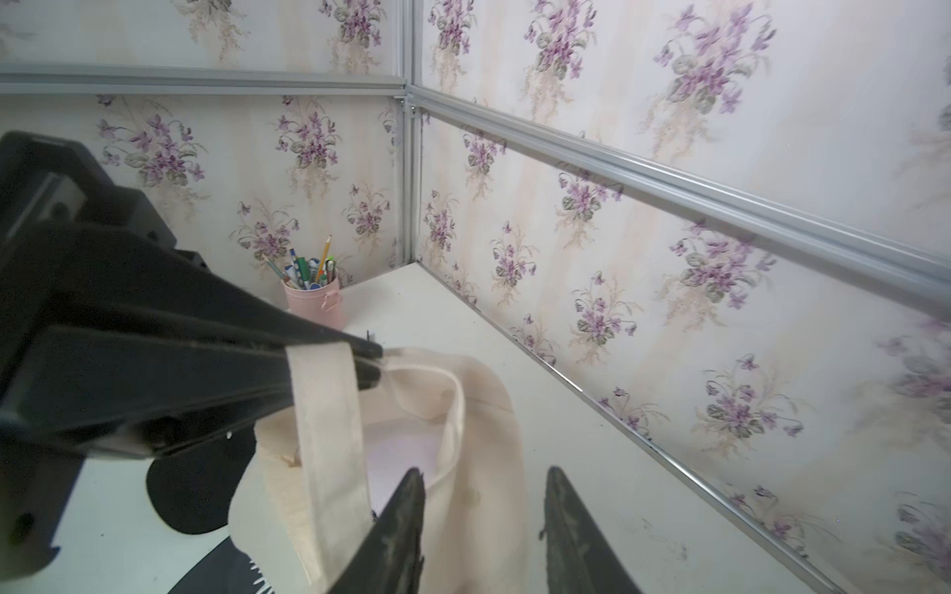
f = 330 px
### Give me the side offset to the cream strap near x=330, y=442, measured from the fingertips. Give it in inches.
left 1.8

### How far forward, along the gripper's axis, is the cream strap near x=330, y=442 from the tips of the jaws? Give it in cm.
0.7

